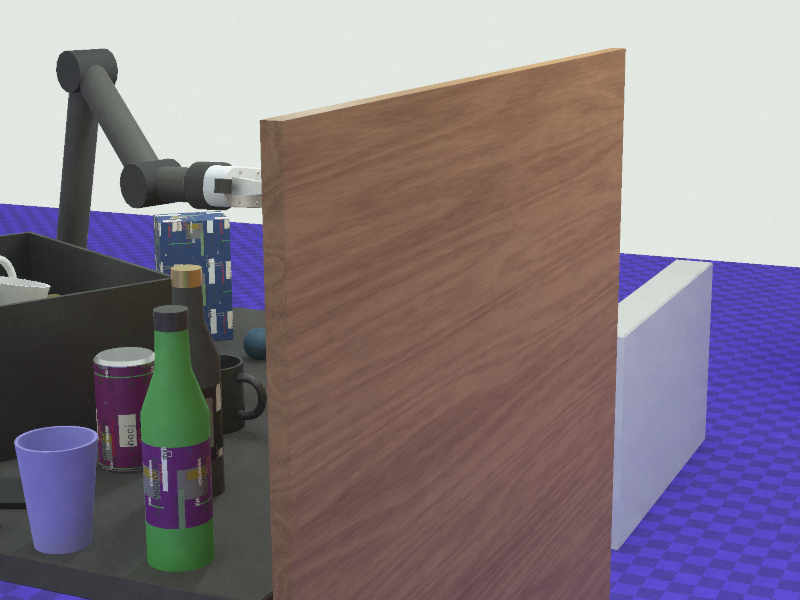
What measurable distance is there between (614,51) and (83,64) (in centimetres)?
69.2

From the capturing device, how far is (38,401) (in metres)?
1.583

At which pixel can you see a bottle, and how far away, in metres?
(176, 453), 1.261 metres

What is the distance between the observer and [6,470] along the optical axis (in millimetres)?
1542

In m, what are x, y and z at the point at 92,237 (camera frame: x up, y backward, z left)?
(0.278, -6.483, 1.366)

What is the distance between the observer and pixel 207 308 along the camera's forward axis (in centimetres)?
204.1

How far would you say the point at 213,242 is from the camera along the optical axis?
2.022 metres

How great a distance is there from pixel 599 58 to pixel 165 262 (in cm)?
65.2

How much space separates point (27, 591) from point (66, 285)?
3.905 ft

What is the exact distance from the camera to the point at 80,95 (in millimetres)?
1942

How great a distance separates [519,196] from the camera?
1599 millimetres

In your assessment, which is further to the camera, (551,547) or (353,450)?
(551,547)

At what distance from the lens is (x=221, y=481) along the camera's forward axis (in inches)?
57.84

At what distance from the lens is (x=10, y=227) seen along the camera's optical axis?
6734mm

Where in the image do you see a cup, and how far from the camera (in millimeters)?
[59,486], 1303 millimeters

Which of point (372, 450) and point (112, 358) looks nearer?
point (372, 450)

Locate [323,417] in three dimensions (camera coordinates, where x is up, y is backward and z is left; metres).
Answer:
(-0.098, -1.211, 0.064)

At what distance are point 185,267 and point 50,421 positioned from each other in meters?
0.291

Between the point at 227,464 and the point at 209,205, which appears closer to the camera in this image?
the point at 227,464
